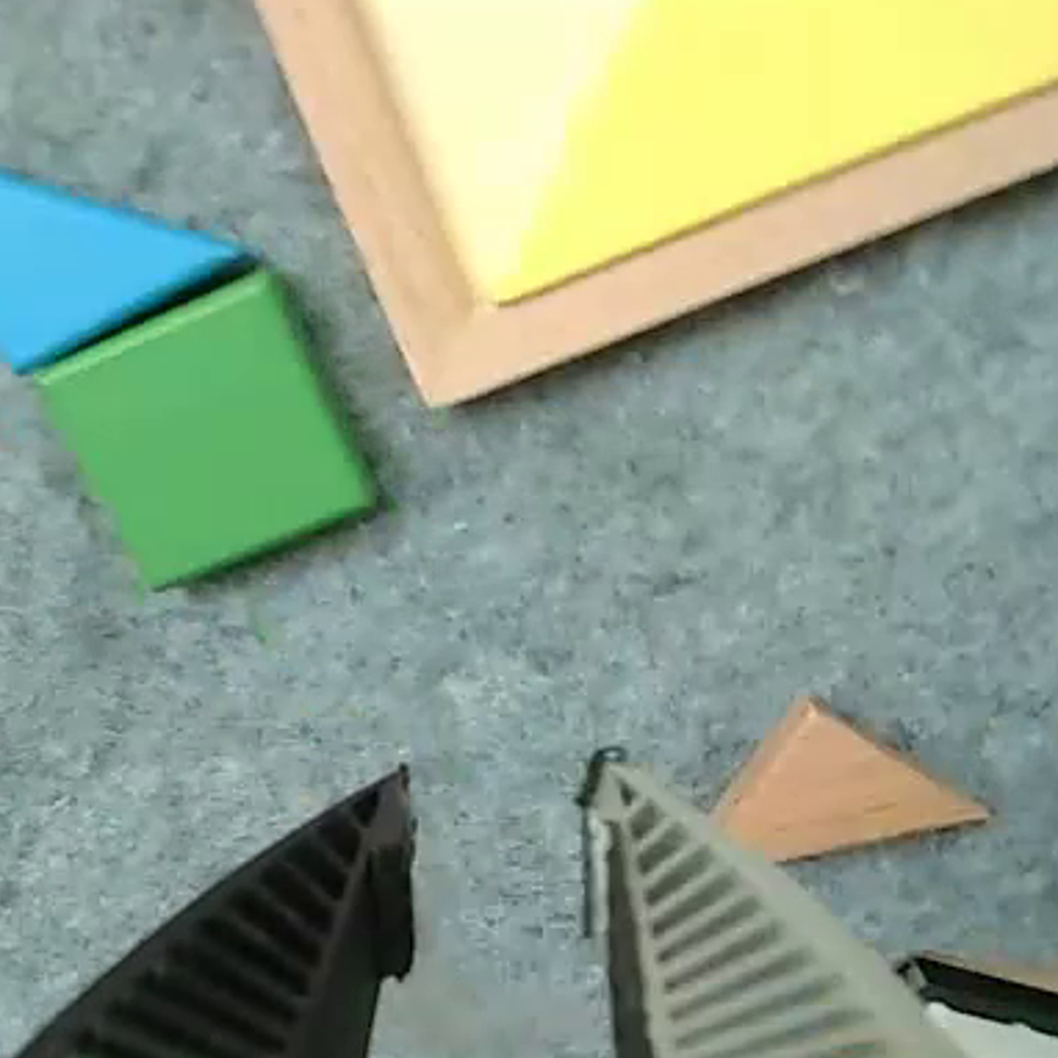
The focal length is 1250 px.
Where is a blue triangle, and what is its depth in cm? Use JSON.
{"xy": [48, 242], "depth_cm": 15.9}
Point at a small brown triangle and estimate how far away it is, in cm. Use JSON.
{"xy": [837, 785], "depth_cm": 18.6}
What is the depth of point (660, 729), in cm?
19.4
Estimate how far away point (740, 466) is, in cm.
17.8
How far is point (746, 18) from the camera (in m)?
0.15
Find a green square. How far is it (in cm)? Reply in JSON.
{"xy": [206, 422], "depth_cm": 16.7}
